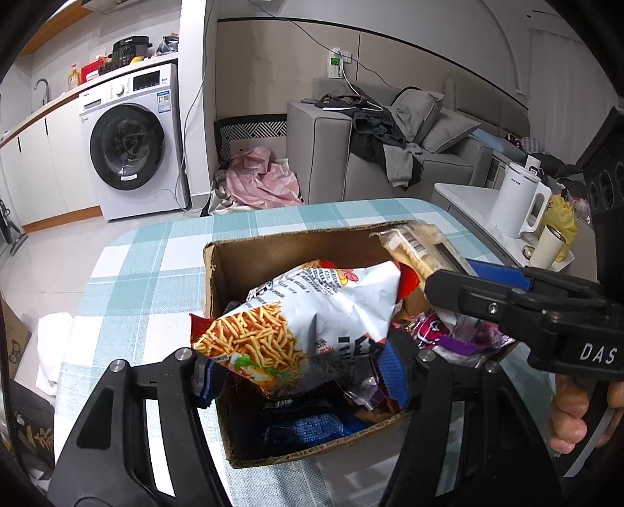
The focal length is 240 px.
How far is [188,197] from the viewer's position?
176.1cm

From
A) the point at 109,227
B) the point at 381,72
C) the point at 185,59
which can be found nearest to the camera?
the point at 185,59

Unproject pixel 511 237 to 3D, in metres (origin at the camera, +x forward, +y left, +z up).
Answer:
(0.804, -0.947, 0.028)

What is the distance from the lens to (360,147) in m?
1.49

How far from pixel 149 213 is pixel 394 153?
194.2cm

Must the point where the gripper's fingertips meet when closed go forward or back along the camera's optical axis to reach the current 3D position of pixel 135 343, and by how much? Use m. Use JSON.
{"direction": "forward", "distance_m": 0.127}

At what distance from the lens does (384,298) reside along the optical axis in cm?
9.9

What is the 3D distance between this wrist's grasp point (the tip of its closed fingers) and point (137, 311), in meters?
0.32

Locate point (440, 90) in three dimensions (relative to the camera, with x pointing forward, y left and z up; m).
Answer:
(2.197, -1.679, 1.914)

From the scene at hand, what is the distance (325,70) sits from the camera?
6.273 ft

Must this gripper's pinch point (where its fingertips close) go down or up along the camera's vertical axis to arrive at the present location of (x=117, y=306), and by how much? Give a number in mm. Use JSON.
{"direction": "down", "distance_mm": 70}

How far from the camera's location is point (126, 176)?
1345 millimetres

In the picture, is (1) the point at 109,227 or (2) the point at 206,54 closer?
(2) the point at 206,54

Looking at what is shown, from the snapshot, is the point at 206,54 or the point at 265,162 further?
the point at 265,162

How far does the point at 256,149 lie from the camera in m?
2.19

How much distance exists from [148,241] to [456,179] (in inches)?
89.92

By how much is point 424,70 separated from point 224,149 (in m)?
2.48

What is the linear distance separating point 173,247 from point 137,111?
1408 millimetres

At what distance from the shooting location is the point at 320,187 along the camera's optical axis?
1.57 metres

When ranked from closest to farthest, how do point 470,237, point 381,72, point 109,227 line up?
point 470,237, point 109,227, point 381,72

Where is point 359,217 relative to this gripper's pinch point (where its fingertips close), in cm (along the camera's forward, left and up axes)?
(33.3, -10.6, 8.7)

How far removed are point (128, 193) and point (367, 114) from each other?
188.3cm

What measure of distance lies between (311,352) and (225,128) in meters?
2.41

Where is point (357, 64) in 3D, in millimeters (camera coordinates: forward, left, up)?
(1908, -528, 1822)

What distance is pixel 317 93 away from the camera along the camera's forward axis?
1969 millimetres

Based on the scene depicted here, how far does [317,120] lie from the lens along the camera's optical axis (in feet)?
4.26

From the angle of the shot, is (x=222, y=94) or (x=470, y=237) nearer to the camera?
(x=470, y=237)
